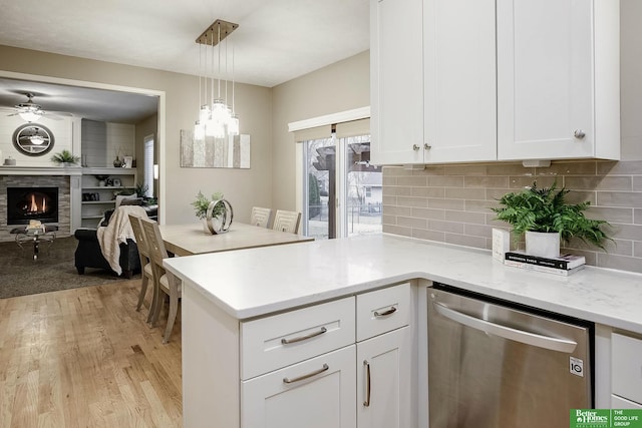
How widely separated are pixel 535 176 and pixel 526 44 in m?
0.58

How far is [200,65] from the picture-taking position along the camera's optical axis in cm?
458

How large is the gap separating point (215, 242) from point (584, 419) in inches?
102

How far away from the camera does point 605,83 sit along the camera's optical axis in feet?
4.58

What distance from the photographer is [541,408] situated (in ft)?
3.86

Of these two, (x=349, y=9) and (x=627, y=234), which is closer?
(x=627, y=234)

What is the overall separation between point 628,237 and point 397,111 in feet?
3.64

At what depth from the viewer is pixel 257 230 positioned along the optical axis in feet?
12.7

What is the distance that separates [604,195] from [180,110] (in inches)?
180

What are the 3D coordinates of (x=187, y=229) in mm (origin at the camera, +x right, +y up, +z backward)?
(-1334, -150, -3924)

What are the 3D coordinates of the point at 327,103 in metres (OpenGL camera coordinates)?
(0.08, 1.29, -4.59)

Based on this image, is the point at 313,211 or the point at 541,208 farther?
the point at 313,211

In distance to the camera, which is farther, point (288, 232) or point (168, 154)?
point (168, 154)

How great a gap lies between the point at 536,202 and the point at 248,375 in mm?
1292

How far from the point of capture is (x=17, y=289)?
445 cm

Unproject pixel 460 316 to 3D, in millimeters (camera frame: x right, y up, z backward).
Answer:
(489, -358, -1378)

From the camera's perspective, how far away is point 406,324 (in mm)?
1519

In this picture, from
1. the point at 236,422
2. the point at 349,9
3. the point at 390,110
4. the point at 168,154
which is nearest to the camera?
the point at 236,422

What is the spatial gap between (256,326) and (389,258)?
0.86 metres

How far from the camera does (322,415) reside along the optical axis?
126 centimetres

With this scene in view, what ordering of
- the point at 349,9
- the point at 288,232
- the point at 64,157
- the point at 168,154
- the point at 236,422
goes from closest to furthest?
the point at 236,422 < the point at 349,9 < the point at 288,232 < the point at 168,154 < the point at 64,157

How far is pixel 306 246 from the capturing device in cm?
212

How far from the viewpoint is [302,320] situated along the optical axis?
1205 mm
